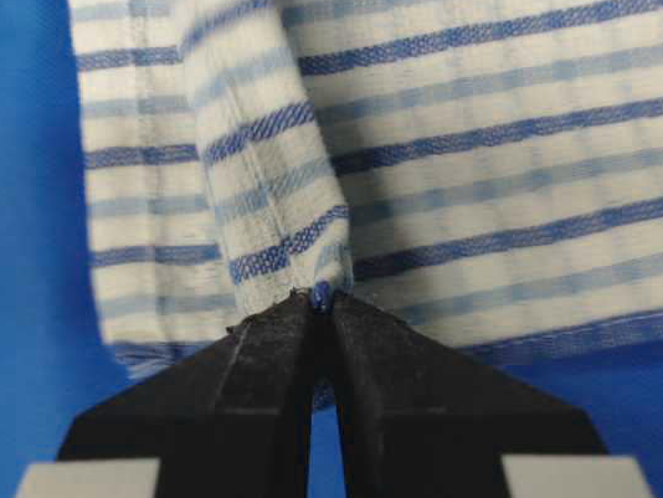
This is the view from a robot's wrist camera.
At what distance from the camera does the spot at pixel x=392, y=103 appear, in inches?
8.4 in from the camera.
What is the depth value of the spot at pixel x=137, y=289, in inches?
8.0 in from the camera.
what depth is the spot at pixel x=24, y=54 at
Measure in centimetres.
Close to 23.1 cm.
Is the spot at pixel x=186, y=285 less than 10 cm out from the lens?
no
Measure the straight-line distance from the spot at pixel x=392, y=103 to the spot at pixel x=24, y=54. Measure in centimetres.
Estimated: 10.7 cm.
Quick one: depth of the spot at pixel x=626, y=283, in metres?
About 0.202 m from the camera.
